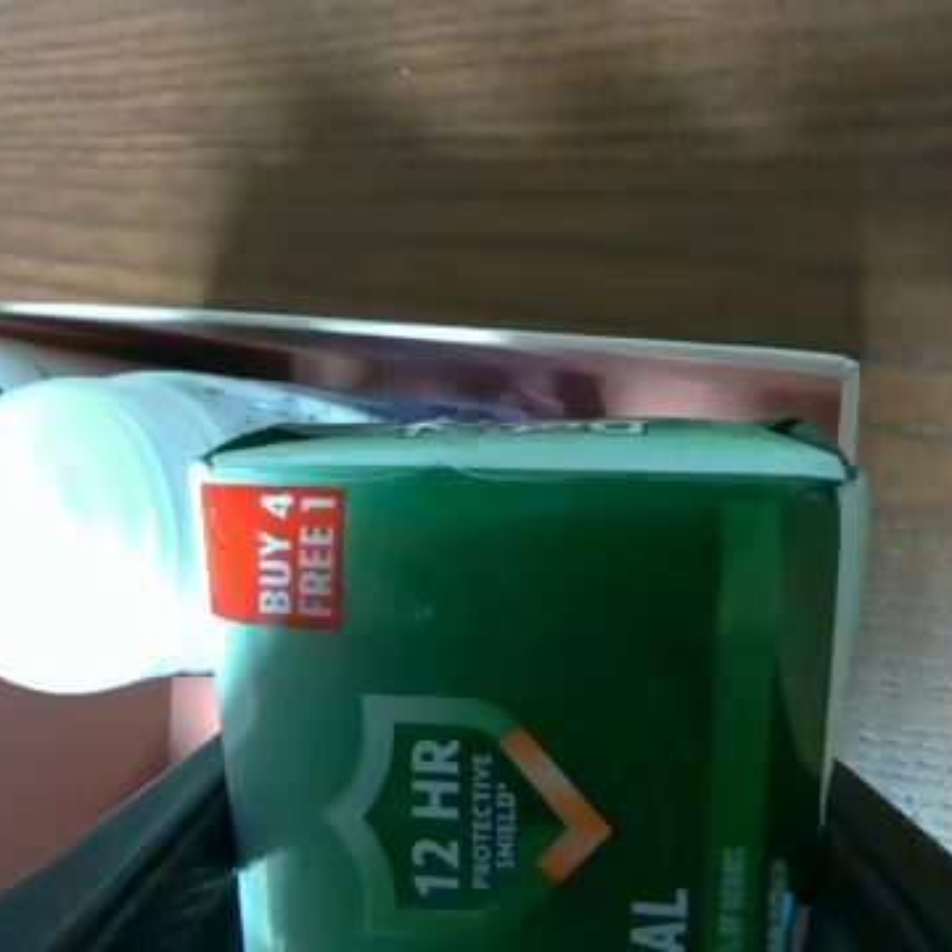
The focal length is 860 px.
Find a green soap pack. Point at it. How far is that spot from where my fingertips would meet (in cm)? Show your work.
Where the fingertips would meet: pixel (511, 787), depth ≈ 9.5 cm
Green soap pack: pixel (535, 604), depth ≈ 6.6 cm
Forward = object depth - fingertip depth = 6.6 - 9.5 = -2.9 cm
Right of the fingertips ≈ 0.2 cm
Down from the fingertips ≈ -2.5 cm
Straight-line distance = √(forward² + right² + down²) = √((-2.9)² + 0.2² + (-2.5)²) = 3.8 cm
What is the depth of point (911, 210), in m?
0.183
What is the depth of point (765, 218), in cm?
19.5
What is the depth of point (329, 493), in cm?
6.6
